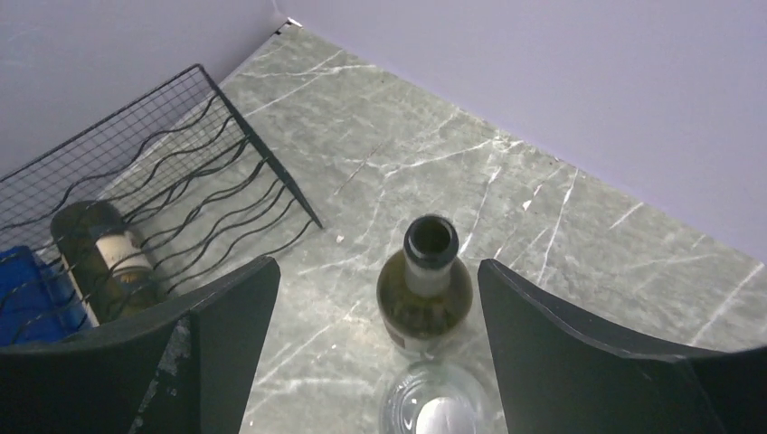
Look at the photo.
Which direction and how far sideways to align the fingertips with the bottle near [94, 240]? My estimate is 332 mm left.
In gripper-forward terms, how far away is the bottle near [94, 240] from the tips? 180 mm more.
